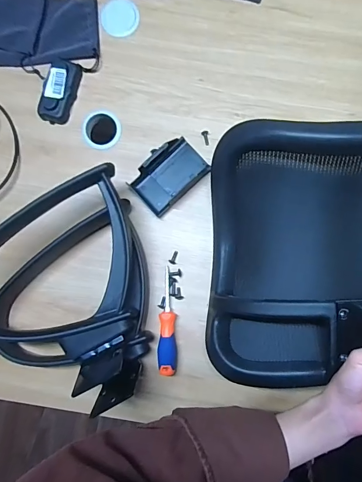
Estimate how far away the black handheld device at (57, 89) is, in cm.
59.9
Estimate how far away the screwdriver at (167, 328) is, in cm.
59.2
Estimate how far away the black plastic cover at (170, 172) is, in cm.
59.1
